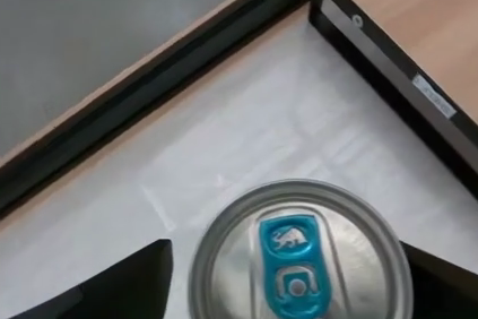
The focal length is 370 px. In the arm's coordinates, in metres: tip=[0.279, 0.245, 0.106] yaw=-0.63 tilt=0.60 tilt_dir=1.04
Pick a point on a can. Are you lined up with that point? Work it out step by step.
Can: at (298, 282)
Spot straight below the gripper: (273, 254)
Offset right in the picture ≈ 0.004 m
Offset up in the picture ≈ -0.008 m
Picture right, in the arm's axes = (cos(yaw), sin(yaw)) = (cos(-0.63), sin(-0.63)) = (0.808, -0.589)
Picture up, in the arm's axes = (-sin(yaw), cos(yaw)) = (0.589, 0.808)
Move = offset right × picture right + offset up × picture up = 0.004 × (0.808, -0.589) + (-0.008) × (0.589, 0.808) = (-0.001, -0.009) m
Target = tip + move = (0.279, 0.245) + (-0.001, -0.009) = (0.278, 0.236) m
Length of the move = √((-0.001)² + (-0.009)²) = 0.009 m
Lined up (within 0.02 m)? 0.009 < 0.02, so yes
